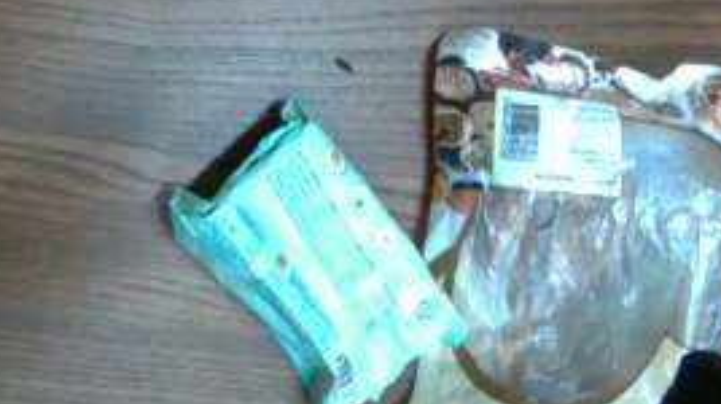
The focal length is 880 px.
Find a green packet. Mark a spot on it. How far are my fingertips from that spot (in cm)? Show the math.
Where the fingertips would meet: at (231, 389), depth ≈ 9.5 cm
Green packet: at (294, 235), depth ≈ 33.8 cm
Ahead = object depth - fingertip depth = 33.8 - 9.5 = 24.3 cm
Right of the fingertips ≈ 2.2 cm
Down from the fingertips ≈ 2.6 cm
Straight-line distance = sqrt(ahead^2 + right^2 + down^2) = sqrt(24.3^2 + 2.2^2 + 2.6^2) = 24.5 cm
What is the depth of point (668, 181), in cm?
34.8
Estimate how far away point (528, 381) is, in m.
0.357
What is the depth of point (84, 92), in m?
0.351
